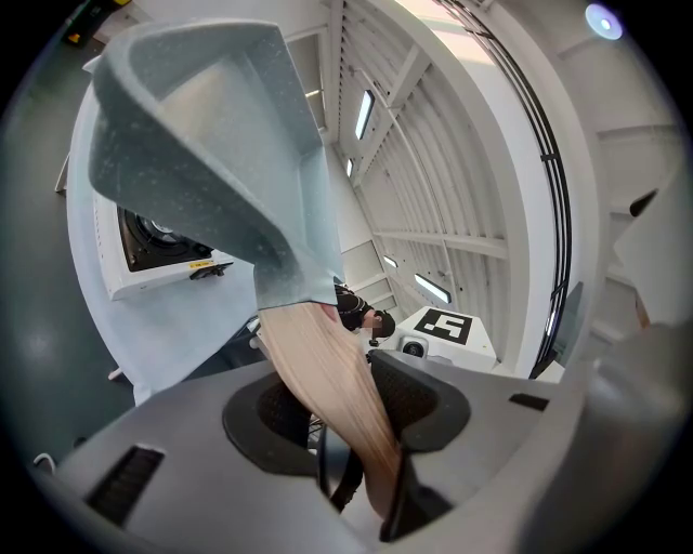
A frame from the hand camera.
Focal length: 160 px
Is the point at 459,298 or the point at 478,308 the nearer one?
the point at 478,308
I want to know how far the point at 459,298 is from the point at 447,194. (Unit: m) Round it.
1.7 metres
Please compare the point at 409,182 and the point at 486,268 and say which is nearer to the camera.
the point at 486,268
